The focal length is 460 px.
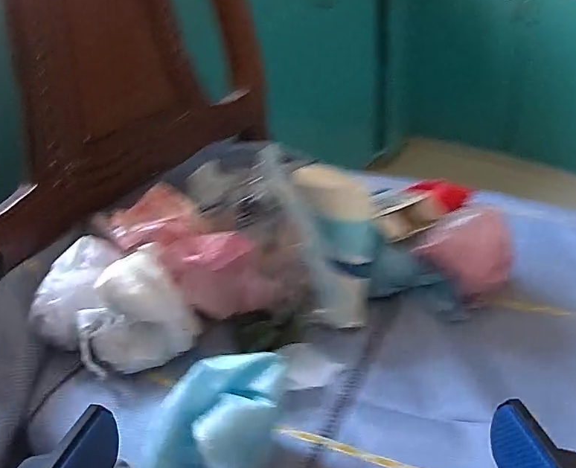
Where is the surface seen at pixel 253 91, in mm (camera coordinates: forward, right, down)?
(511, -40, -164)

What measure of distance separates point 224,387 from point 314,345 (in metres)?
0.116

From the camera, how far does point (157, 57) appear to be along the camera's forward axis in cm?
39.1

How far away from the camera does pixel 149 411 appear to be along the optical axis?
0.244 meters

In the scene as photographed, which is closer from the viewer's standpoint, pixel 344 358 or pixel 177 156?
pixel 344 358

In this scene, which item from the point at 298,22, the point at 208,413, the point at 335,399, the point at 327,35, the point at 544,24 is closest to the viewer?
the point at 208,413

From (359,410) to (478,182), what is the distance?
1.485 m

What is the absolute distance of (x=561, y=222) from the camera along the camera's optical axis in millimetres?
399

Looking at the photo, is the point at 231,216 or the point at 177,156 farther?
the point at 177,156

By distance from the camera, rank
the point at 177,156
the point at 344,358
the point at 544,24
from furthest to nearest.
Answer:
the point at 544,24, the point at 177,156, the point at 344,358

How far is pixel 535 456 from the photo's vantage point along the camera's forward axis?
8.1 centimetres

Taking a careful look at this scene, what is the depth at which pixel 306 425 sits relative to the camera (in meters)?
0.229

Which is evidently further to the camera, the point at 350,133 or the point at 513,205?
the point at 350,133

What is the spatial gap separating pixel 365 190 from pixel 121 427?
8.15 inches

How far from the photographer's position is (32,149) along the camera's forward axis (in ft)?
0.971

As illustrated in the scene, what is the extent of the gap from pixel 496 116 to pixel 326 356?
5.474ft

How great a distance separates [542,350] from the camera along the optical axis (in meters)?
0.254

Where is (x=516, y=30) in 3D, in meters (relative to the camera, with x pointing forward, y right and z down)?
(1.440, 0.833, -0.784)

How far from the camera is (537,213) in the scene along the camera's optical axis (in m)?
0.420

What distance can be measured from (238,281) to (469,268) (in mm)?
146

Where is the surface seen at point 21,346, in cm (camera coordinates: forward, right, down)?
(25.8, -17.6, 6.9)

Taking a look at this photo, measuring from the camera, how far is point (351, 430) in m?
0.223

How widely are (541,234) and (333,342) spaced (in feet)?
0.789
